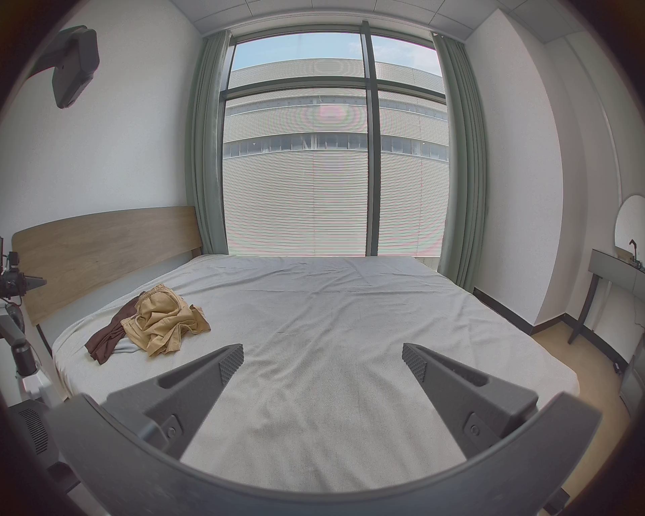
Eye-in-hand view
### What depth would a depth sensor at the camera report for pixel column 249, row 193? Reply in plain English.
About 1.49 m.

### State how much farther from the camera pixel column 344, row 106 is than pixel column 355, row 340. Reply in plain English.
Depth difference is 0.79 m.

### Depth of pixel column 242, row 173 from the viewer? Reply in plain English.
Looks like 1.45 m.

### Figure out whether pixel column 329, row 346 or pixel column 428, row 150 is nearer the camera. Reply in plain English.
Pixel column 329, row 346 is the nearer one.

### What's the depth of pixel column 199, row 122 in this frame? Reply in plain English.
Maybe 1.11 m.

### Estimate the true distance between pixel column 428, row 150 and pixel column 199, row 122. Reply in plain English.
Roughly 2.10 m.

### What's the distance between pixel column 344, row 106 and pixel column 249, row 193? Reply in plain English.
That's roughly 1.21 m.

